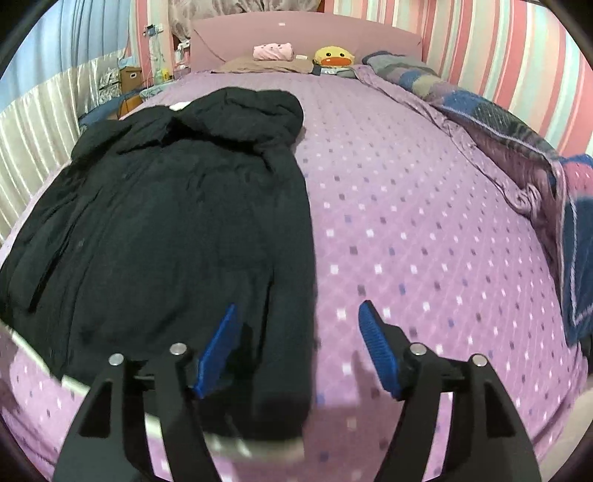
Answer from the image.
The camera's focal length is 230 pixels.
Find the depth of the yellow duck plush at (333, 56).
137.1 cm, roughly.
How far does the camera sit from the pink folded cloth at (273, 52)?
About 137.6 cm from the camera.
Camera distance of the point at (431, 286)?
Close to 27.8 cm.
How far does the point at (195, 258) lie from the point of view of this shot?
Close to 22.3 cm.
